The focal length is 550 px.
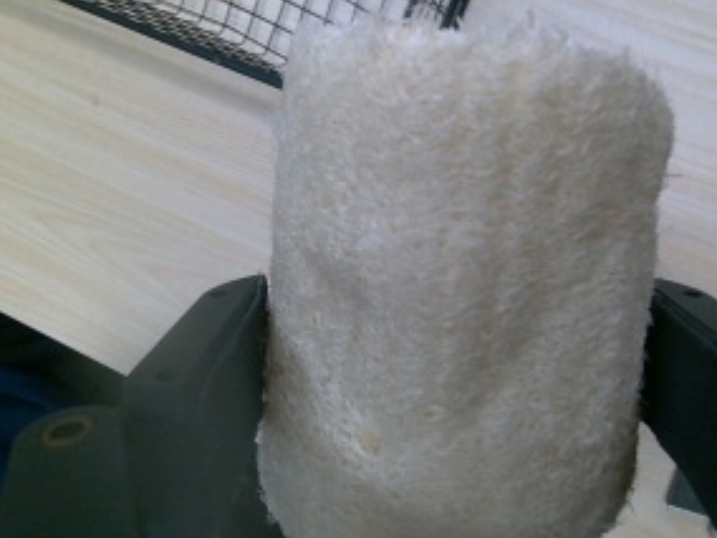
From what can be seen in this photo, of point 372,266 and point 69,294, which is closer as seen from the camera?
point 372,266

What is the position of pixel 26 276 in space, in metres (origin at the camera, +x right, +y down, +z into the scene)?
(-0.207, 0.005, 0.358)

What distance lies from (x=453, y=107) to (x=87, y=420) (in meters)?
0.057

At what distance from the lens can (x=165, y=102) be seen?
30.5 centimetres

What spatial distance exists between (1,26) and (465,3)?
26.7 cm

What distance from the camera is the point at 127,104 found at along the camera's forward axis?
0.312m

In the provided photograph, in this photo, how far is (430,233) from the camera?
0.064m

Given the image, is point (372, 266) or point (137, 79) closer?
point (372, 266)

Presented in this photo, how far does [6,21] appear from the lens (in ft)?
1.078

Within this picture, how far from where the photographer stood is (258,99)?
11.30 inches

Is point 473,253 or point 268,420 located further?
point 268,420

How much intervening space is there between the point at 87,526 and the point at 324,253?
1.51 inches

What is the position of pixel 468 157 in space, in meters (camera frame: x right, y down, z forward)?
(0.013, -0.013, 0.062)

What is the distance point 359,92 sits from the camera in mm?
64

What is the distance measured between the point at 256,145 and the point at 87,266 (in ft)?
0.446

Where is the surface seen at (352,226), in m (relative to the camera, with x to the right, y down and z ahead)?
(-0.001, -0.005, 0.068)

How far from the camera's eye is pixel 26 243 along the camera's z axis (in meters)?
0.354

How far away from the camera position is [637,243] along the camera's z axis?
0.068 meters

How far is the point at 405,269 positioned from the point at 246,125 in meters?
0.246

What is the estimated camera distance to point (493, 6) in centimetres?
24.4

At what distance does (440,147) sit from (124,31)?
11.83 inches

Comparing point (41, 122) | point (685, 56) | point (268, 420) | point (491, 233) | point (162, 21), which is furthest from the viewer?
point (41, 122)

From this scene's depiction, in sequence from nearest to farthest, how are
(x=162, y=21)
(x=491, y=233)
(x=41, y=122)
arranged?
(x=491, y=233)
(x=162, y=21)
(x=41, y=122)
